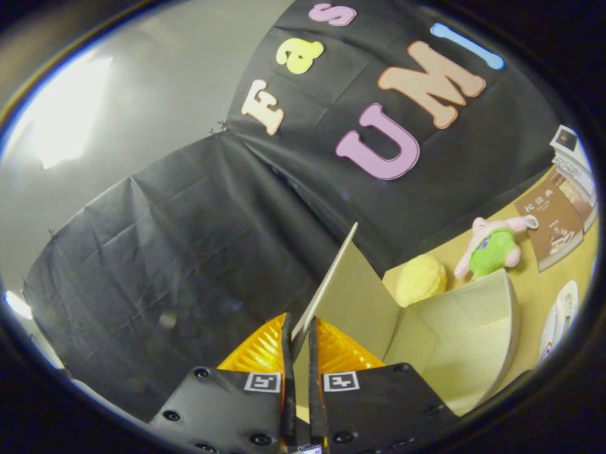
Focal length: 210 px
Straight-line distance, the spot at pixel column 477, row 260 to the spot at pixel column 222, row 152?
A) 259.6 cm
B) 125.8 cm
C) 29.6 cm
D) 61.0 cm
B) 125.8 cm

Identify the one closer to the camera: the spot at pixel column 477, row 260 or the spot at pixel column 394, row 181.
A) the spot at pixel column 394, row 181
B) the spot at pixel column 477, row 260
B) the spot at pixel column 477, row 260

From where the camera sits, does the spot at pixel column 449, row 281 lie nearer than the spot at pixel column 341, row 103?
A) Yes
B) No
A) Yes

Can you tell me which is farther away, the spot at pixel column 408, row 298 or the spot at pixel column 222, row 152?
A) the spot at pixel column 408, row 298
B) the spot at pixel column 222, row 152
B) the spot at pixel column 222, row 152

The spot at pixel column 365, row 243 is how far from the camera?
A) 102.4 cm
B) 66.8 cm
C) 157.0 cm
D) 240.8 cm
A) 102.4 cm

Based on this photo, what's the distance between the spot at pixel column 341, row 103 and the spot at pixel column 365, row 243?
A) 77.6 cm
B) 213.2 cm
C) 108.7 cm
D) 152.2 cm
A) 77.6 cm

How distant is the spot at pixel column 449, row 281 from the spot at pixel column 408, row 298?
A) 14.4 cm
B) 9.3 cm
A) 14.4 cm

